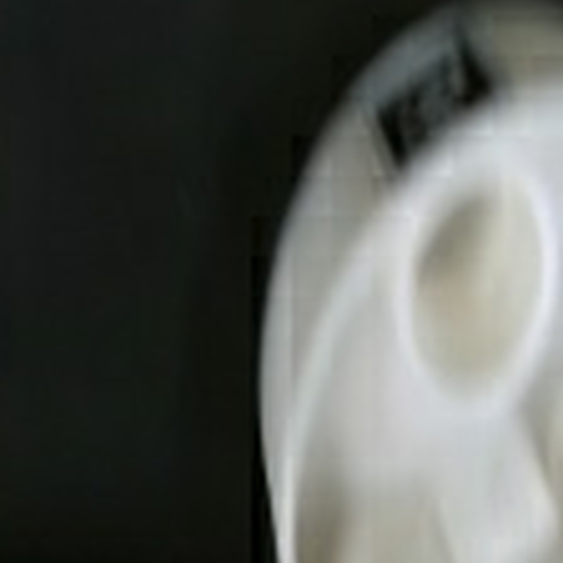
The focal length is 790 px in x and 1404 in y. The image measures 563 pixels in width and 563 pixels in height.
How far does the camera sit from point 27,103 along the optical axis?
0.167 meters

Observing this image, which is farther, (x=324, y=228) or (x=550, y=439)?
(x=550, y=439)

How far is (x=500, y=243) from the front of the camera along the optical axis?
0.177 metres

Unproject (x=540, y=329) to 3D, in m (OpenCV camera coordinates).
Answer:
(0.052, 0.005, 0.169)

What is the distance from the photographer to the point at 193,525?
202 mm

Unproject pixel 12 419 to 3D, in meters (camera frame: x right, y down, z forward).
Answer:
(-0.065, 0.019, 0.186)

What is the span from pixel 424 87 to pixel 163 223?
0.194 feet

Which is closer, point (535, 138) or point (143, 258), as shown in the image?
point (535, 138)

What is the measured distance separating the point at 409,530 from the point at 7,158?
10.2 centimetres

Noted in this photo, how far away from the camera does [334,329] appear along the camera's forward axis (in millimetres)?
161

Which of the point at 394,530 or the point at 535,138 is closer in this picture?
the point at 535,138

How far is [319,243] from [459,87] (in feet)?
0.108

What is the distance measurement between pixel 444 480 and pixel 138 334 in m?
0.078

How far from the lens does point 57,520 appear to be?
195 millimetres

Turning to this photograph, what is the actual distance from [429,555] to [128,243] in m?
0.078

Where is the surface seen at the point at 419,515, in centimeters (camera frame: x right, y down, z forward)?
(3.3, 3.1, 19.6)

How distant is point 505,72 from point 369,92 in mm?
27

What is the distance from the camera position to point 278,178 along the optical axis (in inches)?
7.17

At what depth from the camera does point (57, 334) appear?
18.2 cm

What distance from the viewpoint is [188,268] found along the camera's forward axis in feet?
0.603

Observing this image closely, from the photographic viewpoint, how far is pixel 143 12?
16.7 centimetres
